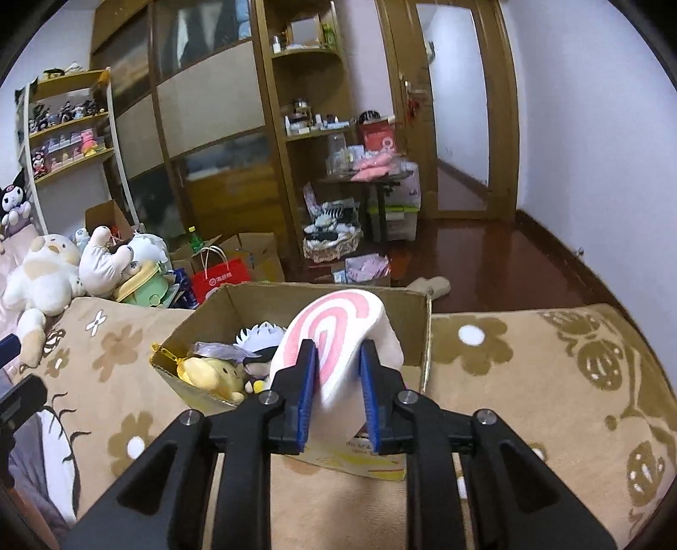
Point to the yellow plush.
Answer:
(212,372)
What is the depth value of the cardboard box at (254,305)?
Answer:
Around 30.9 cm.
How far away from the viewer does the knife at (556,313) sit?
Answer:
Not visible.
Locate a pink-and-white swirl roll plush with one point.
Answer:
(339,322)
